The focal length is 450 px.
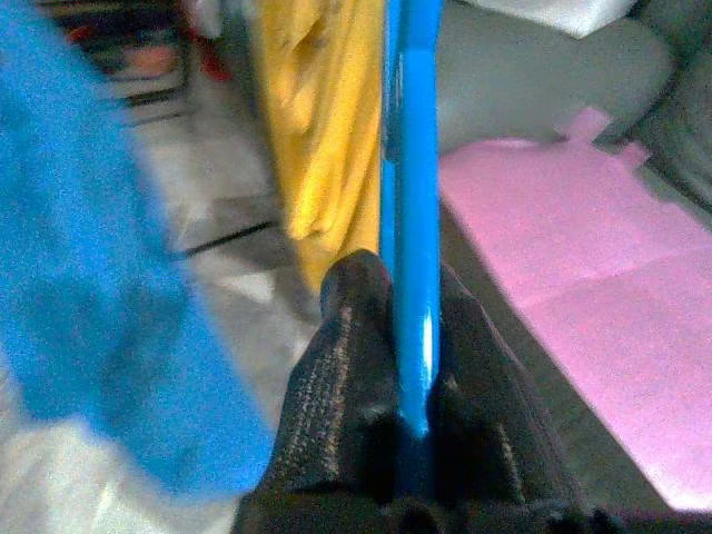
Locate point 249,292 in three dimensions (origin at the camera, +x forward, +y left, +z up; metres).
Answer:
(1.022, 0.235, -0.064)

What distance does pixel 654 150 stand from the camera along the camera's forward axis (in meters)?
0.81

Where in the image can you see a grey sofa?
(523,79)

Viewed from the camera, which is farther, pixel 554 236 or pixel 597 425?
pixel 554 236

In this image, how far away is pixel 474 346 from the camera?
2.52 inches

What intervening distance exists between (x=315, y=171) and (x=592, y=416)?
422mm

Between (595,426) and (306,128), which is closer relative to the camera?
(595,426)

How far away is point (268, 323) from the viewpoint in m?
0.97

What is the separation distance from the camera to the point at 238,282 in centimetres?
103.7

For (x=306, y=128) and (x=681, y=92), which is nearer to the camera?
(x=306, y=128)

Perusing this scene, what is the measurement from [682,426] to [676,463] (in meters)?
0.04

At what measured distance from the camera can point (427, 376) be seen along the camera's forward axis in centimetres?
6.3

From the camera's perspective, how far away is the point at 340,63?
0.49 metres

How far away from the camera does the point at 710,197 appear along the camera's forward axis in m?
0.74

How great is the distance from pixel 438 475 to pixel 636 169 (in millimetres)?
884

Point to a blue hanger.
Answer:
[413,166]

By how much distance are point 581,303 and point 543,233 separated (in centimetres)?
10.8

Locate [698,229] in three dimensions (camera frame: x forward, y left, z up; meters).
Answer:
(0.692, -0.529, 0.053)

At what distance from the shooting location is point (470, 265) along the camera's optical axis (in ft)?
1.89
